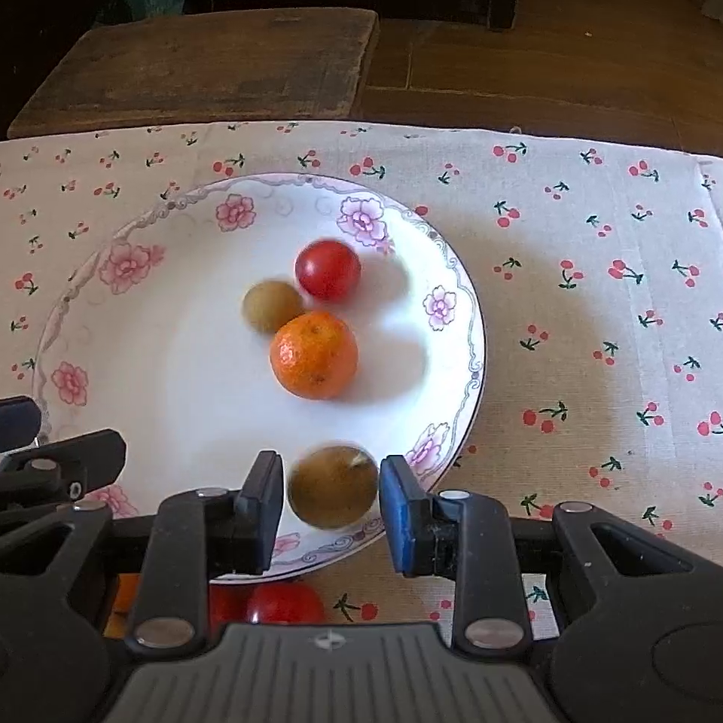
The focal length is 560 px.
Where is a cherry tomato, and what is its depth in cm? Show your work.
Pixel: (329, 266)
Opposite edges: (305, 247), (350, 291)
Size in pixels = √((350 − 305)² + (291 − 247)²) = 63 px
Actual size ≈ 2.7 cm
Distance from the camera = focal length × actual size / size in pixels = 560 × 2.7 / 63 = 24.0 cm
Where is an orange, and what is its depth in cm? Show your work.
Pixel: (312, 355)
Opposite edges: (269, 355), (357, 355)
Size in pixels = 357 − 269 = 88 px
Actual size ≈ 3.4 cm
Distance from the camera = focal length × actual size / size in pixels = 560 × 3.4 / 88 = 21.6 cm
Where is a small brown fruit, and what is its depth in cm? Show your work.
Pixel: (333, 480)
Opposite edges: (332, 446), (332, 528)
Size in pixels = 528 − 446 = 82 px
Actual size ≈ 2.1 cm
Distance from the camera = focal length × actual size / size in pixels = 560 × 2.1 / 82 = 14.3 cm
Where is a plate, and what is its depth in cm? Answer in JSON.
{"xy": [149, 352], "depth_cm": 24.5}
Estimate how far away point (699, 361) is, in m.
0.215
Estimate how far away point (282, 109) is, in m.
0.336
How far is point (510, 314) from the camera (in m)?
0.243
